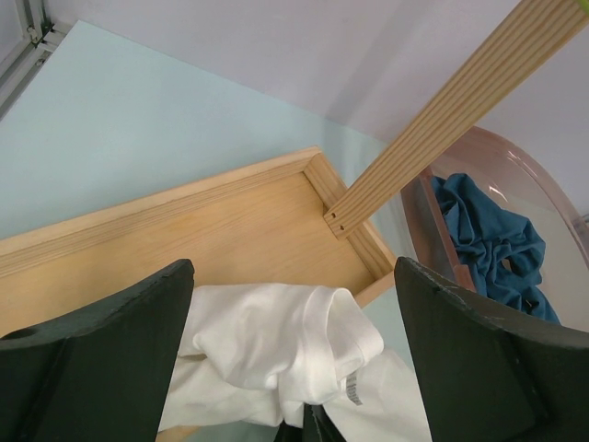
I need to know: is the spot at pixel (x=549, y=18) over 60 cm from the camera?
Options: No | Yes
No

From this vantage point, how far off is the shirt at (x=276, y=340)?
Options: 18.8 cm | 11.8 cm | 48.0 cm | 30.1 cm
30.1 cm

What's the depth of the spot at pixel (x=501, y=250) in this frame?
Options: 56.3 cm | 14.1 cm | 28.2 cm
56.3 cm

